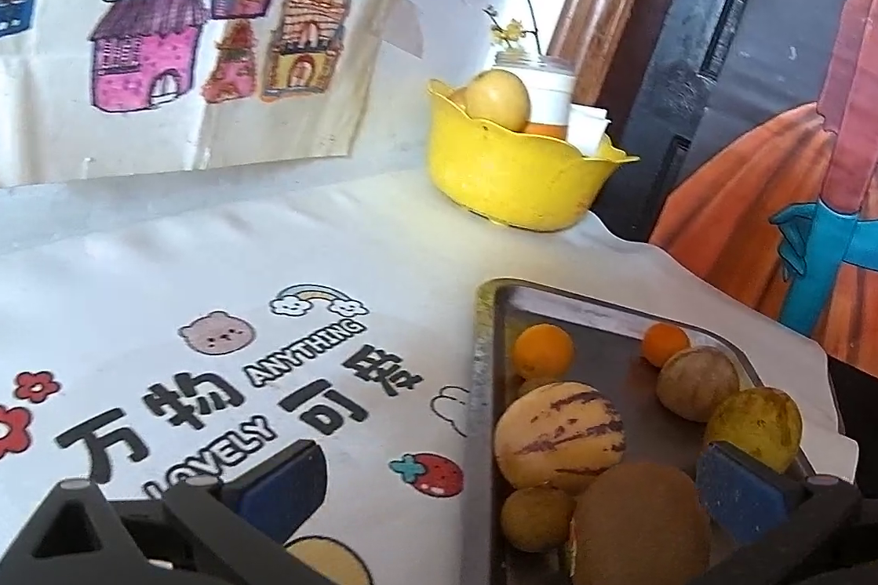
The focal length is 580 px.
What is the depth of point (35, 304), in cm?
21.4
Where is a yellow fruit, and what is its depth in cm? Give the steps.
Location: (499, 100)
Edges: (465, 86), (529, 107)
Apparent span = √((529 - 465)² + (107 - 86)²) = 67 px
Actual span ≈ 5.7 cm
Depth = focal length · actual span / apparent span = 580 · 5.7 / 67 = 49.3 cm
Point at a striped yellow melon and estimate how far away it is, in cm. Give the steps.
Location: (558, 436)
Edges: (504, 479), (608, 399)
Apparent span = √((608 - 504)² + (479 - 399)²) = 131 px
Actual span ≈ 5.2 cm
Depth = focal length · actual span / apparent span = 580 · 5.2 / 131 = 23.0 cm
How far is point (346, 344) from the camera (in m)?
0.30
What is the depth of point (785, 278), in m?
0.84
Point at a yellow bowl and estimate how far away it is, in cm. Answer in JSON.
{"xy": [515, 169], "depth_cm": 49.7}
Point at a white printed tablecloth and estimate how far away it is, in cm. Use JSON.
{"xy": [193, 326], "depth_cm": 25.9}
